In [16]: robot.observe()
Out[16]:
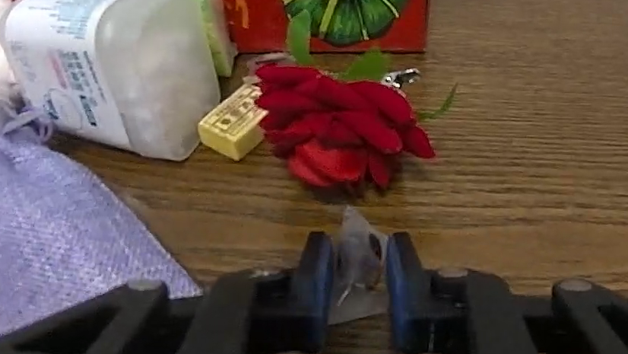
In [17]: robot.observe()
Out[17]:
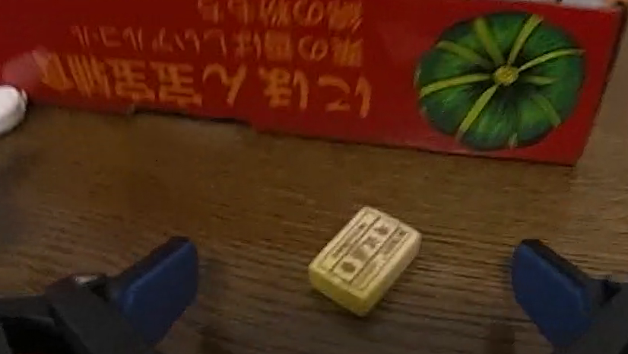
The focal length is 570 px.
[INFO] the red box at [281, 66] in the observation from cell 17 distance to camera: 8.2 inches
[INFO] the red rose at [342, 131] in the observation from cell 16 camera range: 7.0 inches
